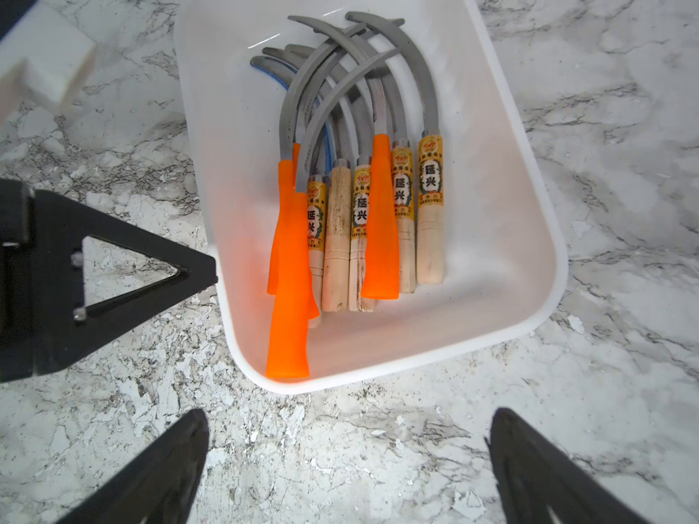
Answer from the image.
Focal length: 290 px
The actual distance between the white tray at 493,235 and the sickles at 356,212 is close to 5 in.
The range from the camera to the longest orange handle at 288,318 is 9 in.
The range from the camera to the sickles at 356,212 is 11 in.
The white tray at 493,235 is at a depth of 11 in.
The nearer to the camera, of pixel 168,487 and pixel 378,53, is pixel 168,487.
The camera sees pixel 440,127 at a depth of 12 in.
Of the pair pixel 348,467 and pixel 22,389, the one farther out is pixel 22,389.
